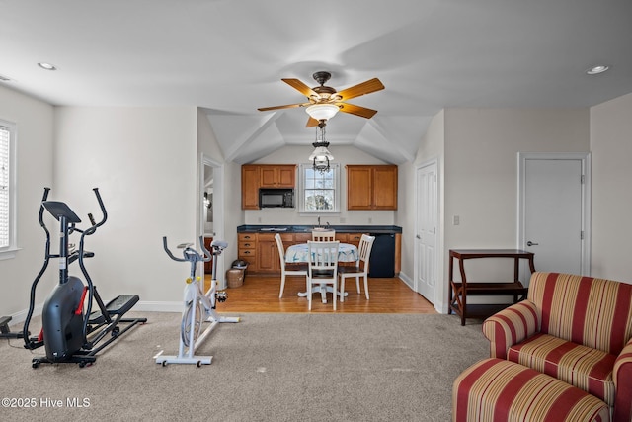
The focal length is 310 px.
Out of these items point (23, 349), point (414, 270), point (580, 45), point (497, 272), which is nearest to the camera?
point (580, 45)

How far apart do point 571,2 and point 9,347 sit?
16.7 feet

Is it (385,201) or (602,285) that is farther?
(385,201)

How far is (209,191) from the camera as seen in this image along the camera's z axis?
252 inches

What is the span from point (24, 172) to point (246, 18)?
3272mm

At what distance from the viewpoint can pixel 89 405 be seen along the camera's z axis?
6.82 ft

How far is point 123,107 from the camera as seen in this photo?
12.9 ft

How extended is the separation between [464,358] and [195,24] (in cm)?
337

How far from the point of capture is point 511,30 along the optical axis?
7.18 feet

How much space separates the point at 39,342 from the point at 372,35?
3.66 m

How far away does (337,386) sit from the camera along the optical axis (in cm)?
230

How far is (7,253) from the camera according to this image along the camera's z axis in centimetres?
330

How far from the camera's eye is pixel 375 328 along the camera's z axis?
341 centimetres

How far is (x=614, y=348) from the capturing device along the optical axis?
1.92m

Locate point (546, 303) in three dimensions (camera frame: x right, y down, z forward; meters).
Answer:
(1.64, 0.66, 2.24)

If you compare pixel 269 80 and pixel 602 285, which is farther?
pixel 269 80

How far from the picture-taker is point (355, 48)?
8.03 feet

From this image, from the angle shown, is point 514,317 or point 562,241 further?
point 562,241

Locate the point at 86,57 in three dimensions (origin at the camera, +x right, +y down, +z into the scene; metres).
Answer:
(-1.92, -1.28, 2.62)

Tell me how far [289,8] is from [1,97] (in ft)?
11.1

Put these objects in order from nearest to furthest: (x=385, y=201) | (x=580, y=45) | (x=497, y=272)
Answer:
(x=580, y=45) < (x=497, y=272) < (x=385, y=201)

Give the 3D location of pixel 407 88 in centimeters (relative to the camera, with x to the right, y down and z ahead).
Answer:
(96, -128, 330)

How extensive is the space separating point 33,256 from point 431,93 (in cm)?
486
